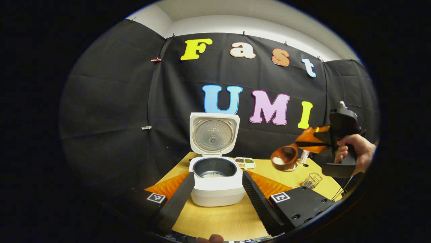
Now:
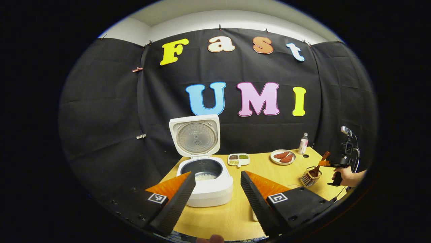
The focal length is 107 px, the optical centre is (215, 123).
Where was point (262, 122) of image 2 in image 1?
[270, 130]
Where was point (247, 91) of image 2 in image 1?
[261, 99]
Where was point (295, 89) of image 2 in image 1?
[303, 103]
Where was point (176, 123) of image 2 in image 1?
[197, 117]
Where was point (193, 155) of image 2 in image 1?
[205, 153]
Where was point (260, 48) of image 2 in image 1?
[278, 59]
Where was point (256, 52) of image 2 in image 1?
[274, 63]
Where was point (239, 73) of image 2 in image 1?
[256, 81]
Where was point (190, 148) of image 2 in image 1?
[204, 145]
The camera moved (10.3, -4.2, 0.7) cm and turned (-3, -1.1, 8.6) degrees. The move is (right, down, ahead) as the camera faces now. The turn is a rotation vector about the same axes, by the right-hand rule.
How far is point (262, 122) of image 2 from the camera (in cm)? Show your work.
Match in image 1: (270, 130)
Lens distortion: too large to triangulate
Depth ≈ 83.0 cm
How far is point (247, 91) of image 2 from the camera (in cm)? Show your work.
Match in image 1: (261, 99)
Lens distortion: too large to triangulate
Depth ≈ 79.4 cm
